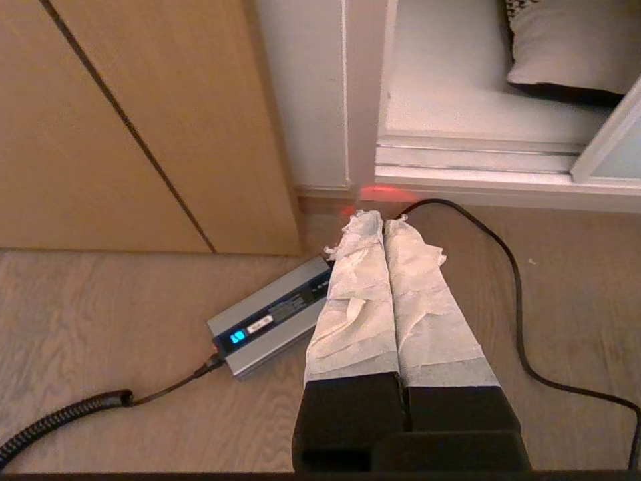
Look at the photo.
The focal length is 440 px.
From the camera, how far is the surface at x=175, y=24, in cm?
37.3

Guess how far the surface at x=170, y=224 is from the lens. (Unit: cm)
69.9

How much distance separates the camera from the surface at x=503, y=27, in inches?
36.3

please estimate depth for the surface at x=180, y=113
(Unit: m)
0.471

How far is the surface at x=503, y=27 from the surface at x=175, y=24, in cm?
80.3

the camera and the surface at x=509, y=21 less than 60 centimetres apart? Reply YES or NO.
NO

